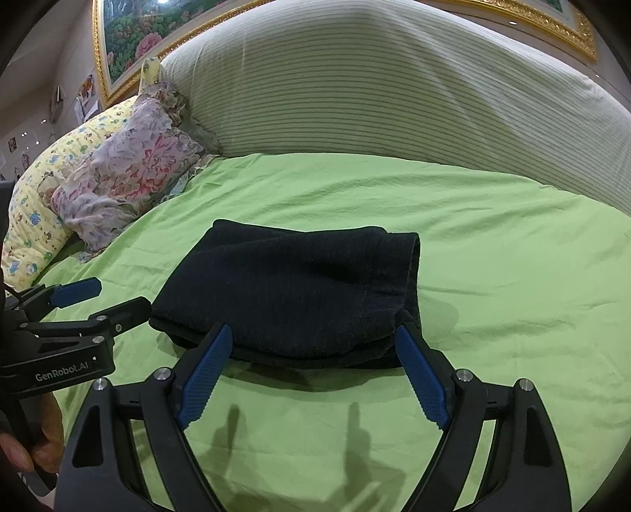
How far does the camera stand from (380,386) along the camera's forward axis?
0.166 m

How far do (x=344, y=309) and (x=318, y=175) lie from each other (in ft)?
0.888

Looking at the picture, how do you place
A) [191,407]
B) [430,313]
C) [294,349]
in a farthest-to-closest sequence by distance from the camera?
[430,313], [294,349], [191,407]

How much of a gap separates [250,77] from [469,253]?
0.482 metres

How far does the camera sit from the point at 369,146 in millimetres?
391

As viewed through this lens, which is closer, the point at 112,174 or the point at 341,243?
the point at 341,243

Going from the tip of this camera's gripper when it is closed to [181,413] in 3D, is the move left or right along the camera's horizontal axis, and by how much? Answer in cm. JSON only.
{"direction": "left", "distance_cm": 4.6}

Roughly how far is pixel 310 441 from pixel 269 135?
504 mm

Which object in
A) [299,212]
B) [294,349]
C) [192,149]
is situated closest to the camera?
[294,349]

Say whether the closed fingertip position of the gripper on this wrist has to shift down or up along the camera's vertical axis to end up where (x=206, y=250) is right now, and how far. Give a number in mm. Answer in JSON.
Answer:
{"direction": "up", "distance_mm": 47}

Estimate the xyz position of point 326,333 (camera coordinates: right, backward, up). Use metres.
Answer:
(0.008, -0.156, -0.048)

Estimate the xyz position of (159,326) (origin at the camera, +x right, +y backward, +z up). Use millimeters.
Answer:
(-141, -184, -60)

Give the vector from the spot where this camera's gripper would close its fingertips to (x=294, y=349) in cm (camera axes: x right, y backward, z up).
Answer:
(-1.4, -2.5, -2.3)

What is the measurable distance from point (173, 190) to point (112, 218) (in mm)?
160

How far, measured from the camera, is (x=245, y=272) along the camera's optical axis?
0.666 ft

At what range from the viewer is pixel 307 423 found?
15.3 cm

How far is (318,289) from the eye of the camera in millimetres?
184

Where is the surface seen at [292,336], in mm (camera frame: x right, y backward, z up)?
(-14, -160, -52)

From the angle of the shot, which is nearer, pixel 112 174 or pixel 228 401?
pixel 228 401

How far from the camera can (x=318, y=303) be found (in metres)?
0.175

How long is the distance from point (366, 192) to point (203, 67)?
0.457 metres

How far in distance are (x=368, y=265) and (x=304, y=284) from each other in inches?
2.05

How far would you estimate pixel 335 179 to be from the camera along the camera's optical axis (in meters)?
0.361

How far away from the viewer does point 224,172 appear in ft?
1.506

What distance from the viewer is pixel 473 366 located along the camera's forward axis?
15.7cm

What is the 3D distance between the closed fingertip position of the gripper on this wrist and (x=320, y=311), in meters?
0.041

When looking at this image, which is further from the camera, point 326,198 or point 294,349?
point 326,198
